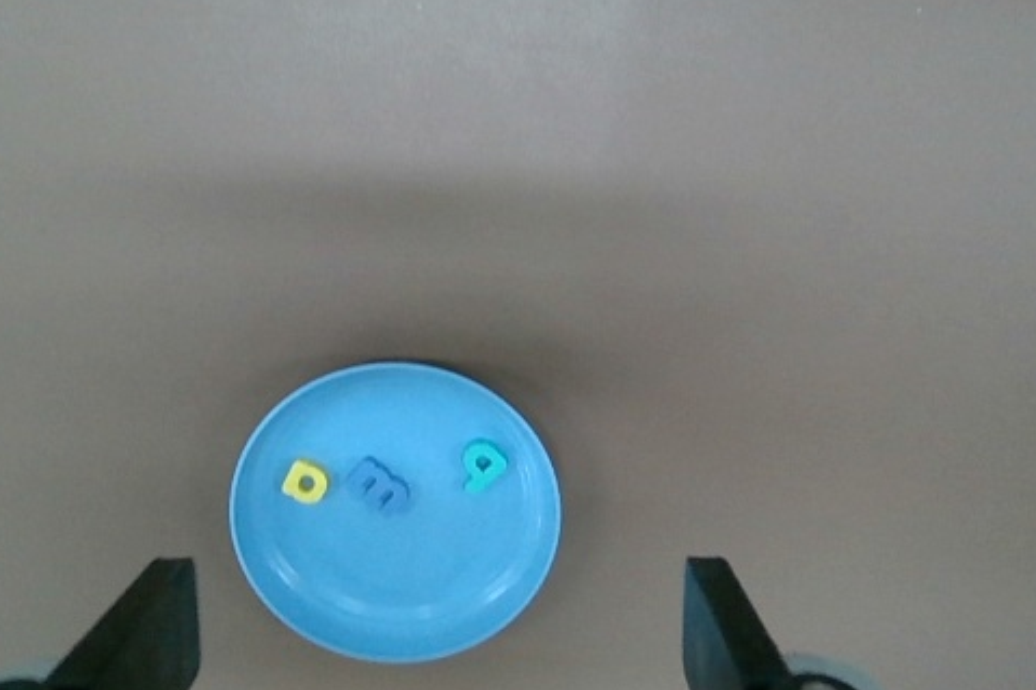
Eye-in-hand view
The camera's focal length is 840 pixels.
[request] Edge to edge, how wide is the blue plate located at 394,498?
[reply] 0.198 metres
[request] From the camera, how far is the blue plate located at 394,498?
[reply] 0.518 metres
